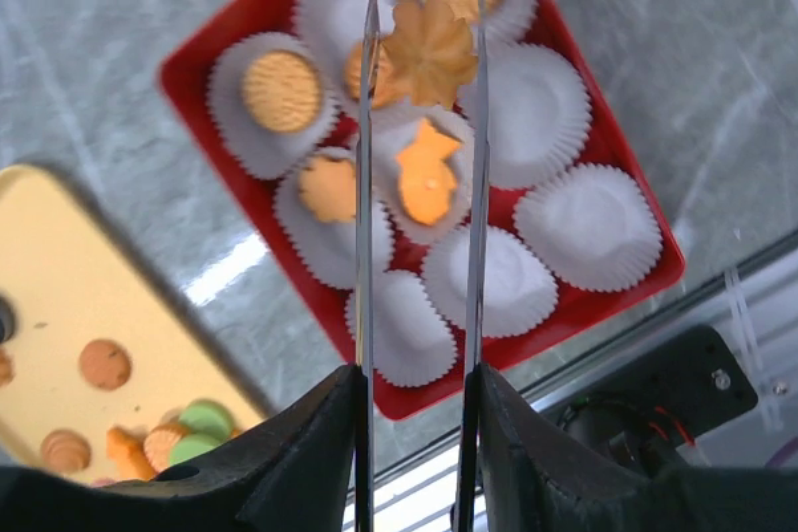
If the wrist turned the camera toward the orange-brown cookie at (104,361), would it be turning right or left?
Left.
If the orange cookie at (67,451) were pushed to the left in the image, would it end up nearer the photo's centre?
No.
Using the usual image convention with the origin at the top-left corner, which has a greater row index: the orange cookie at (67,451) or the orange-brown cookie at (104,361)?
The orange cookie.
